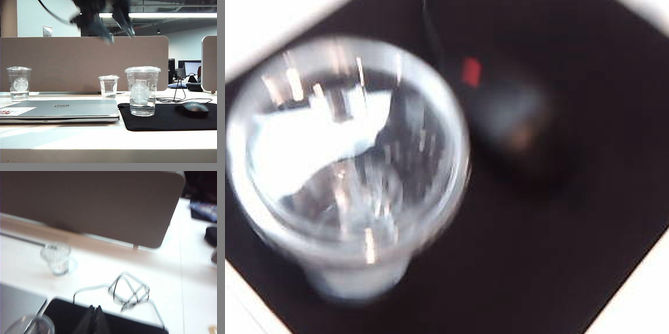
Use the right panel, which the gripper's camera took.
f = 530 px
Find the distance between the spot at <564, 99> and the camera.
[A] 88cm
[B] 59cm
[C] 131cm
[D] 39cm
D
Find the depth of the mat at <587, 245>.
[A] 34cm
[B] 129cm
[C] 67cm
A
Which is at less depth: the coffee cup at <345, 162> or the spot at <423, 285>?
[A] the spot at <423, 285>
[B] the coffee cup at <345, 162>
B
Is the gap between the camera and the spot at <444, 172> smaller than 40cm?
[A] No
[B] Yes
B
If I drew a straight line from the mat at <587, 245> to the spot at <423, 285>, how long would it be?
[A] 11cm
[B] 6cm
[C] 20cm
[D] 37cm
A
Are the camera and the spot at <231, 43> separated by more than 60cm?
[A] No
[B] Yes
A
